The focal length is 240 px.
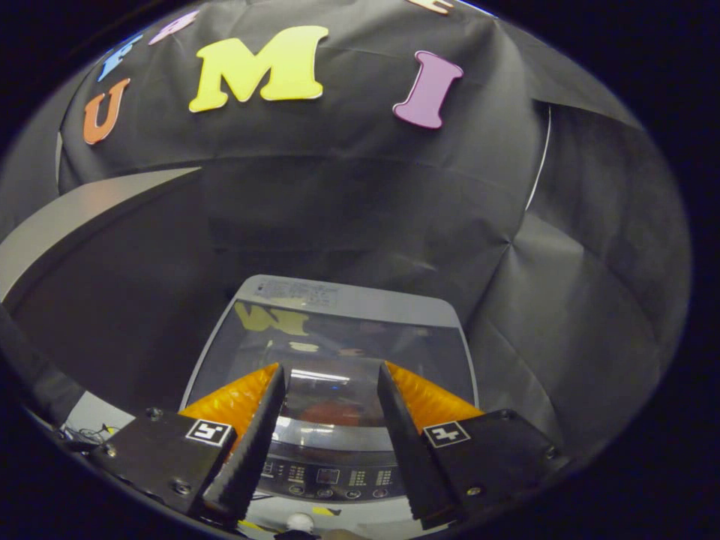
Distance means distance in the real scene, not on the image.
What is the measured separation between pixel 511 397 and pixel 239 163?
1098 millimetres

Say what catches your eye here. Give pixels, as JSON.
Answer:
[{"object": "control panel", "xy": [331, 475]}, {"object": "washing machine lid", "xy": [339, 338]}]

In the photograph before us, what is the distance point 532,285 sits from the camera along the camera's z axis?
1.773 feet

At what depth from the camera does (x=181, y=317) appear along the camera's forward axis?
257 mm

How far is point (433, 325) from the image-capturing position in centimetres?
34.4

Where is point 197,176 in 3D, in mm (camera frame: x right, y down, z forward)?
(-212, -146, 245)

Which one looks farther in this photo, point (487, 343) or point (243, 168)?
point (487, 343)

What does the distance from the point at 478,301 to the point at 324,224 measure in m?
0.56

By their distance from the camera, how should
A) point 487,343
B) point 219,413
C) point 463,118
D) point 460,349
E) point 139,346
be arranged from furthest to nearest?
point 487,343
point 463,118
point 460,349
point 139,346
point 219,413

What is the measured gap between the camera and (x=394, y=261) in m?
0.80

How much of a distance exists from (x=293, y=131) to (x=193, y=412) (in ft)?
2.05

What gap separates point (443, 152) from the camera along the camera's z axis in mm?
550

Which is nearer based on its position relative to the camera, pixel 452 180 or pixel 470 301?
pixel 452 180

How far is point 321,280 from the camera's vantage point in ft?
2.76

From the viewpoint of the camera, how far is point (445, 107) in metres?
0.46

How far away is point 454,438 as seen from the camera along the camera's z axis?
59 millimetres

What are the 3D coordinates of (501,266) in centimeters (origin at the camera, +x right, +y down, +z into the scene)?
(43.1, -1.3, 64.3)

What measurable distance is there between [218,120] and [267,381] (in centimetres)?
67.0
